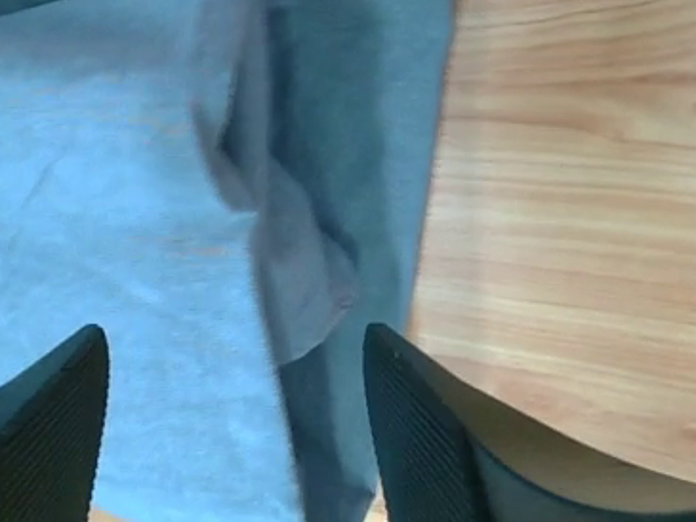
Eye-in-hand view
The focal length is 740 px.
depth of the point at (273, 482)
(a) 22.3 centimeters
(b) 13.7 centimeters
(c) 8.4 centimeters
a
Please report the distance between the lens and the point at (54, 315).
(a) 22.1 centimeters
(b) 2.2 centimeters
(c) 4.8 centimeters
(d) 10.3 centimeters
a
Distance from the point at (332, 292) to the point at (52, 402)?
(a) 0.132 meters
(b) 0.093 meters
a
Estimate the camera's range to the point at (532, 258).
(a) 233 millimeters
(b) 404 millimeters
a
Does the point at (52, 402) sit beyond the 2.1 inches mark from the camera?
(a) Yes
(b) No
a
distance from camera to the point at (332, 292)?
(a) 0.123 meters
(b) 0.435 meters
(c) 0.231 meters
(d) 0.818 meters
c
